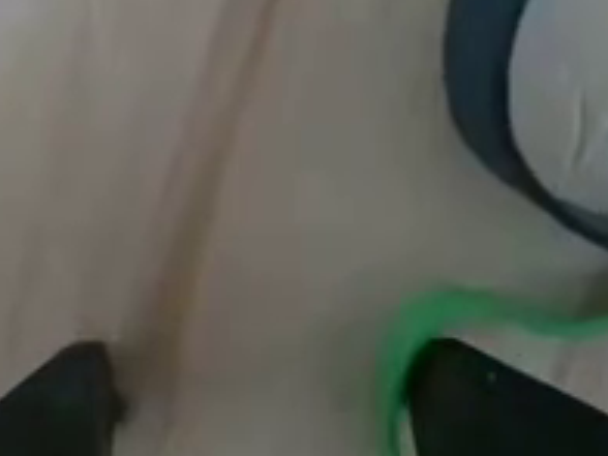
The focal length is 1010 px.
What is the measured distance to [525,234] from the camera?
0.359 ft

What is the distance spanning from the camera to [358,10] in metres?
0.099

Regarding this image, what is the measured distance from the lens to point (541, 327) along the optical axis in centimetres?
11.3

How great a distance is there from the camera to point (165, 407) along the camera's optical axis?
10.9 centimetres

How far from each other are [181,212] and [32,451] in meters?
0.033

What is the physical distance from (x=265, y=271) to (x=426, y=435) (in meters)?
0.023

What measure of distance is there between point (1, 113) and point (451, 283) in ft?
0.165

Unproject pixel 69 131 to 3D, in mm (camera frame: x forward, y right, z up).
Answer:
(98, -23, 10)

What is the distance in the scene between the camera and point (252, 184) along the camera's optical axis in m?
0.103

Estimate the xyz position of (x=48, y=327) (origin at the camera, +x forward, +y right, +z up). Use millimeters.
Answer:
(104, -27, -10)

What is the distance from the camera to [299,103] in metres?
0.101

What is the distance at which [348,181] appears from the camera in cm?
10.4

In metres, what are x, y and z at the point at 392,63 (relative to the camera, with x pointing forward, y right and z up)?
(0.101, 0.008, 0.016)

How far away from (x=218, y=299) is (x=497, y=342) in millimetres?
31

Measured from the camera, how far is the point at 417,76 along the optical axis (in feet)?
0.335

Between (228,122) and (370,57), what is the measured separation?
0.015 meters

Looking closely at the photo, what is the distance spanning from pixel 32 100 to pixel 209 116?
1.8 centimetres

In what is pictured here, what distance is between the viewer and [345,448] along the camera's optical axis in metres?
0.114
